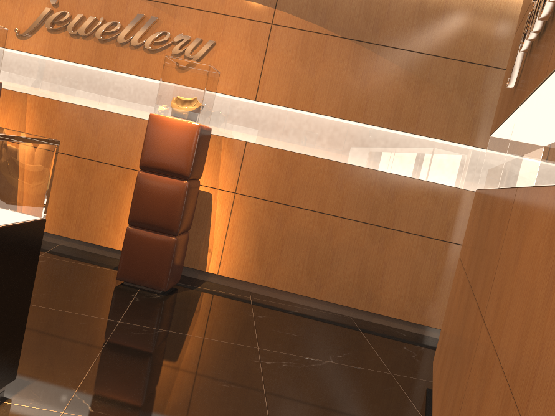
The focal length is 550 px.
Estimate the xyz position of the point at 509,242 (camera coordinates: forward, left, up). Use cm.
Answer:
(194, -80, -12)

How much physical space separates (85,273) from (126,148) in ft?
4.43

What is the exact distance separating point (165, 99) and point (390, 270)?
262 centimetres

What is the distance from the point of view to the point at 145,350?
3.48 meters

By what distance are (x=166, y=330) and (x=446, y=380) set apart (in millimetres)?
1930

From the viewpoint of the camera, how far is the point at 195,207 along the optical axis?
508 cm

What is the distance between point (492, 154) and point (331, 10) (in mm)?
2423

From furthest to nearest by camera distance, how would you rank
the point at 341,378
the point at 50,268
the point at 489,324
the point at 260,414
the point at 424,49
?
the point at 424,49 > the point at 50,268 > the point at 341,378 > the point at 260,414 > the point at 489,324

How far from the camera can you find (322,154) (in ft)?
17.4

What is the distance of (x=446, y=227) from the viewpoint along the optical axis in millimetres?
5242

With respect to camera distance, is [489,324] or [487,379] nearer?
[487,379]

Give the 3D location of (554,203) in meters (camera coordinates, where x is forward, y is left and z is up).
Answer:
(1.38, -0.68, 0.01)

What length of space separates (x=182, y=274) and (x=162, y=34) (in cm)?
239

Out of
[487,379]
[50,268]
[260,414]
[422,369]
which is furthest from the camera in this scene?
[50,268]

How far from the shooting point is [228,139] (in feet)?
17.6

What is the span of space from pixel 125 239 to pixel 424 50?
126 inches

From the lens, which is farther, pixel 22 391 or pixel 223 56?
pixel 223 56

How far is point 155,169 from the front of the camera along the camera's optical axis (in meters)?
4.64

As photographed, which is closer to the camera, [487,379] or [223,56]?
[487,379]

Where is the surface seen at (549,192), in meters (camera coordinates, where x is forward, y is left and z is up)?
(1.48, -0.72, 0.04)

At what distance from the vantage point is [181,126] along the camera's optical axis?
15.0ft

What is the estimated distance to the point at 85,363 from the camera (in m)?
3.11

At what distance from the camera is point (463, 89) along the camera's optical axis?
514 centimetres
